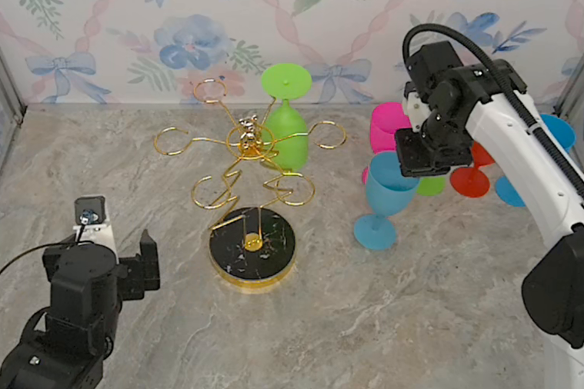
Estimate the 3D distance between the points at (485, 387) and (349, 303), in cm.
23.7
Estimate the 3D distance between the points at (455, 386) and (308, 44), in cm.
67.3
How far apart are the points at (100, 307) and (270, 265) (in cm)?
44.4
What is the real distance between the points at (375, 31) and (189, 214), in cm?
50.7
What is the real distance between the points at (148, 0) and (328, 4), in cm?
33.7
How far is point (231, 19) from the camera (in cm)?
110.1
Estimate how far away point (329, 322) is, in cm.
93.6
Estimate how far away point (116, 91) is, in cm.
124.6
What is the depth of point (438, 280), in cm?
98.3
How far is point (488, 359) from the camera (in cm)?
89.7
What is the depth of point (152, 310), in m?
0.95
